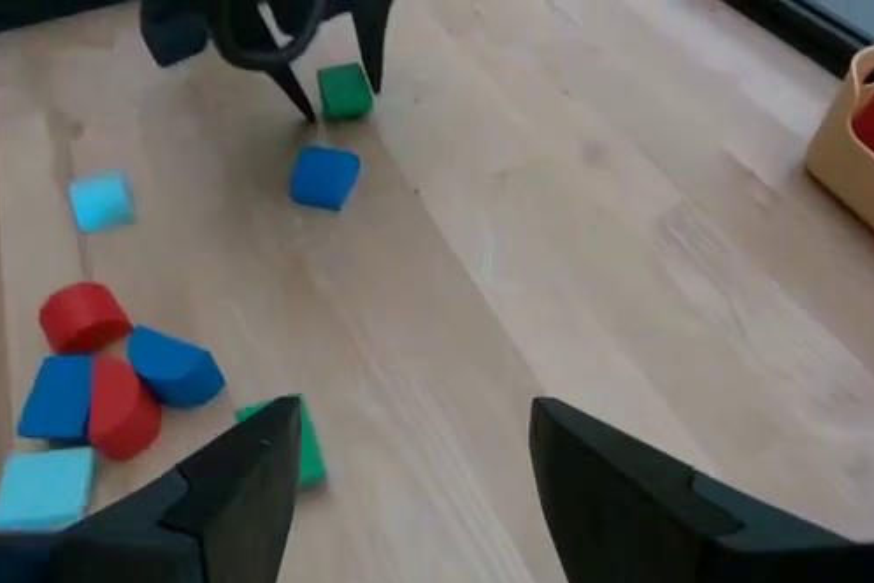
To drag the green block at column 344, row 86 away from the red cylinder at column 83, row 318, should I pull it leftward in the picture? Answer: no
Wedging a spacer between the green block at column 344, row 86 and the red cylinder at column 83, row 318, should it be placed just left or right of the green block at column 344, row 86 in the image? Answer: left
